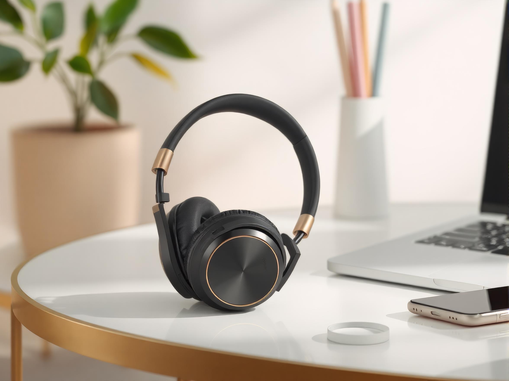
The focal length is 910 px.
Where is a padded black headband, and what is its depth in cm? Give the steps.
Pixel: (267, 117)
Opposite edges: (188, 113), (316, 159)
Size in pixels = √((316 − 188)² + (159 − 113)²) = 136 px
Real size ≈ 11.7 cm
Depth = focal length × real size / size in pixels = 910 × 11.7 / 136 = 78.3 cm
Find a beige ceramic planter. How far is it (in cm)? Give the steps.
Pixel: (74, 183)
Opposite edges: (16, 211), (139, 149)
Size in pixels = √((139 − 16)² + (211 − 149)²) = 138 px
Real size ≈ 25.1 cm
Depth = focal length × real size / size in pixels = 910 × 25.1 / 138 = 165.5 cm
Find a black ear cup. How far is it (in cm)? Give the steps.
Pixel: (235, 260)
Opposite edges: (194, 291), (276, 228)
Size in pixels = √((276 − 194)² + (291 − 228)²) = 103 px
Real size ≈ 8.2 cm
Depth = focal length × real size / size in pixels = 910 × 8.2 / 103 = 72.4 cm
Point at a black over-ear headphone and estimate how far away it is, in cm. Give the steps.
Pixel: (231, 236)
Opposite edges: (213, 306), (259, 97)
Size in pixels = √((259 − 213)² + (306 − 97)²) = 214 px
Real size ≈ 17.3 cm
Depth = focal length × real size / size in pixels = 910 × 17.3 / 214 = 73.6 cm
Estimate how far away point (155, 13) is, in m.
1.96
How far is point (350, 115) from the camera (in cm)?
115.8
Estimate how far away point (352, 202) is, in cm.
115.5
